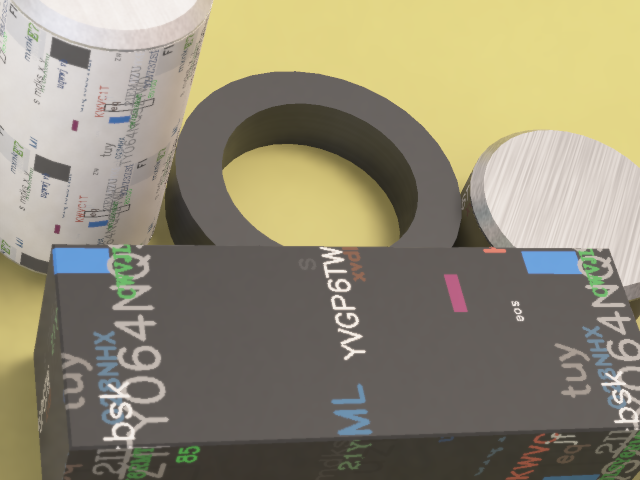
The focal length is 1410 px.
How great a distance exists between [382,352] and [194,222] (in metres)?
0.101

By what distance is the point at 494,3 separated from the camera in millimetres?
658

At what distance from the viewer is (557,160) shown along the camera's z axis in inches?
21.71

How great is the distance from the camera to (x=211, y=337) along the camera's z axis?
42.4cm

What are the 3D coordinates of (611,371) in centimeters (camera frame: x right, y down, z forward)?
(9.4, 4.2, 45.5)

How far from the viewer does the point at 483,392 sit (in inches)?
17.20

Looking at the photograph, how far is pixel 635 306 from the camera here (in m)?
0.529

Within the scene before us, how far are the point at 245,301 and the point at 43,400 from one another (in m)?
0.074

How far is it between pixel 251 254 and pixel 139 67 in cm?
7.0

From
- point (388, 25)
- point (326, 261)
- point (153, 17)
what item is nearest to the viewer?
point (153, 17)

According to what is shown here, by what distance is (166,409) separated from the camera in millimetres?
405

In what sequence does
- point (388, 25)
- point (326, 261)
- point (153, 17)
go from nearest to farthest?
1. point (153, 17)
2. point (326, 261)
3. point (388, 25)

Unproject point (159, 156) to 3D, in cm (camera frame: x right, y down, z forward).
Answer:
(-5.3, -2.8, 46.7)

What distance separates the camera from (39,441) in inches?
18.07

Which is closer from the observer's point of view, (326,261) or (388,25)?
(326,261)

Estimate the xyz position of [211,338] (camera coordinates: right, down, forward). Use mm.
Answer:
(-33, 30, 424)

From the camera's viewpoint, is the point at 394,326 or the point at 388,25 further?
the point at 388,25

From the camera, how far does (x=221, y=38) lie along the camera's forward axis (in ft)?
1.961

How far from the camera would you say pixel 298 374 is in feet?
1.390

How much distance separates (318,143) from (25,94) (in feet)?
0.536

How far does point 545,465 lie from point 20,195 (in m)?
0.193

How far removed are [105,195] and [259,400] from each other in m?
0.096

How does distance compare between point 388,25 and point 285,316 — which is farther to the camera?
point 388,25
